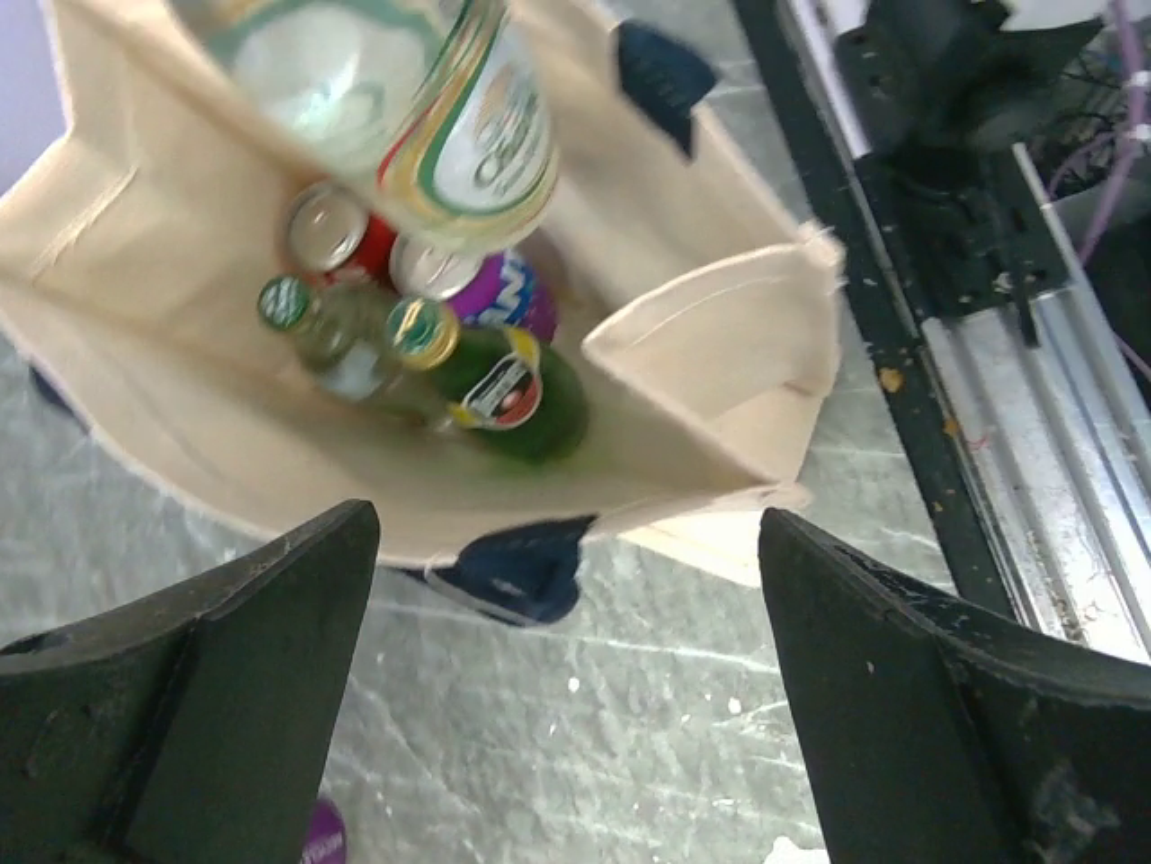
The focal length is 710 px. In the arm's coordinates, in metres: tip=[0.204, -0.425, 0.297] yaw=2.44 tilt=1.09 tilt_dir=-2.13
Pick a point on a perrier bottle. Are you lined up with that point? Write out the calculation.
Perrier bottle: pixel (509, 387)
Where the gripper would land if it went straight down: (625, 538)
Offset right in the image ≈ -0.078 m
Offset up in the image ≈ 0.078 m
Image right, in the arm's axes = (cos(yaw), sin(yaw)) = (cos(2.44), sin(2.44)) = (-0.764, 0.645)
Image up, in the arm's axes = (-sin(yaw), cos(yaw)) = (-0.645, -0.764)
Move = offset right × image right + offset up × image up = -0.078 × (-0.764, 0.645) + 0.078 × (-0.645, -0.764) = (0.009, -0.110) m
Target = tip + move = (0.204, -0.425) + (0.009, -0.110) = (0.213, -0.535) m
Length of the move = √(0.009² + (-0.110)²) = 0.110 m
Lined up (within 0.02 m)? 0.110 ≥ 0.02, so no
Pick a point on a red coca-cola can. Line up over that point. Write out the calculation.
Red coca-cola can: pixel (337, 242)
Where the gripper would land if it went straight down: (625, 538)
Offset right in the image ≈ -0.184 m
Offset up in the image ≈ 0.169 m
Image right, in the arm's axes = (cos(yaw), sin(yaw)) = (cos(2.44), sin(2.44)) = (-0.764, 0.645)
Image up, in the arm's axes = (-sin(yaw), cos(yaw)) = (-0.645, -0.764)
Move = offset right × image right + offset up × image up = -0.184 × (-0.764, 0.645) + 0.169 × (-0.645, -0.764) = (0.032, -0.248) m
Target = tip + move = (0.204, -0.425) + (0.032, -0.248) = (0.236, -0.673) m
Length of the move = √(0.032² + (-0.248)²) = 0.250 m
Lined up already (within 0.02 m)? 0.250 ≥ 0.02, so no
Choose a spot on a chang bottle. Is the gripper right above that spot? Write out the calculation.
Chang bottle: pixel (414, 99)
Where the gripper would land if it went straight down: (625, 538)
Offset right in the image ≈ -0.031 m
Offset up in the image ≈ 0.093 m
Image right, in the arm's axes = (cos(yaw), sin(yaw)) = (cos(2.44), sin(2.44)) = (-0.764, 0.645)
Image up, in the arm's axes = (-sin(yaw), cos(yaw)) = (-0.645, -0.764)
Move = offset right × image right + offset up × image up = -0.031 × (-0.764, 0.645) + 0.093 × (-0.645, -0.764) = (-0.036, -0.091) m
Target = tip + move = (0.204, -0.425) + (-0.036, -0.091) = (0.168, -0.516) m
Length of the move = √((-0.036)² + (-0.091)²) = 0.098 m
Lined up (within 0.02 m)? 0.098 ≥ 0.02, so no
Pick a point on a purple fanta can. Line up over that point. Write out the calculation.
Purple fanta can: pixel (497, 288)
Where the gripper would land if it went straight down: (625, 538)
Offset right in the image ≈ -0.095 m
Offset up in the image ≈ 0.139 m
Image right, in the arm's axes = (cos(yaw), sin(yaw)) = (cos(2.44), sin(2.44)) = (-0.764, 0.645)
Image up, in the arm's axes = (-sin(yaw), cos(yaw)) = (-0.645, -0.764)
Move = offset right × image right + offset up × image up = -0.095 × (-0.764, 0.645) + 0.139 × (-0.645, -0.764) = (-0.017, -0.167) m
Target = tip + move = (0.204, -0.425) + (-0.017, -0.167) = (0.187, -0.592) m
Length of the move = √((-0.017)² + (-0.167)²) = 0.168 m
Lined up already (within 0.02 m)? 0.168 ≥ 0.02, so no
